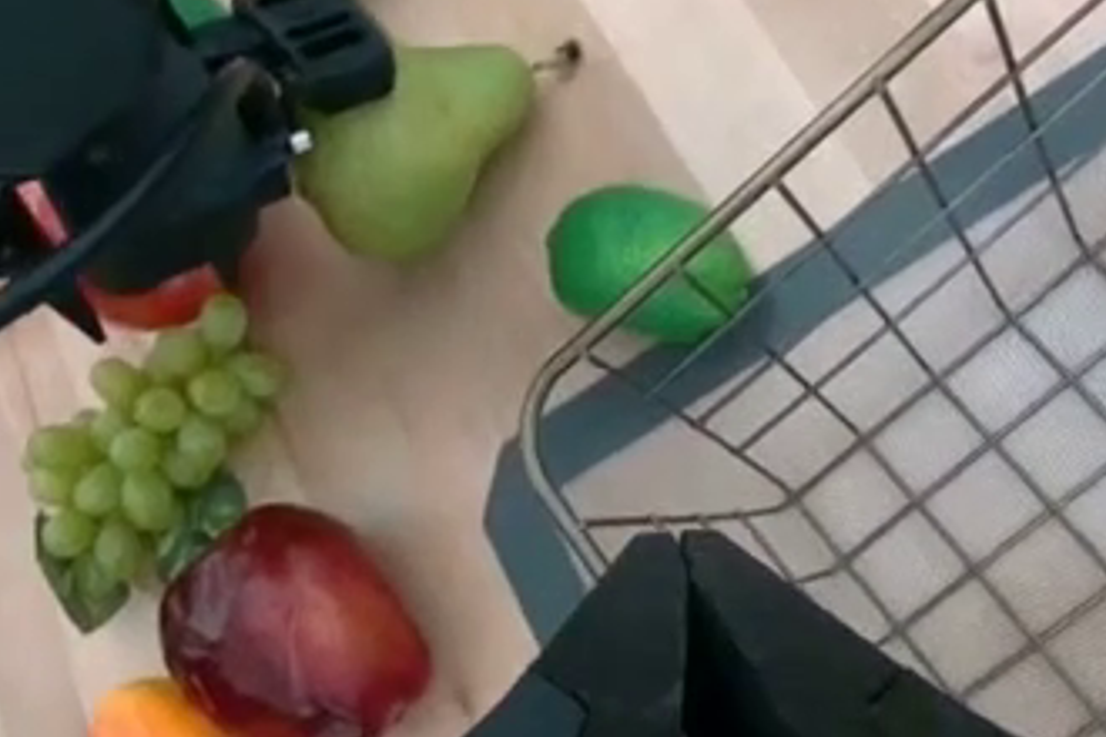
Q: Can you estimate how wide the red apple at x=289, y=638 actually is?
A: 81 mm.
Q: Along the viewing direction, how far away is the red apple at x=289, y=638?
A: 336 mm.
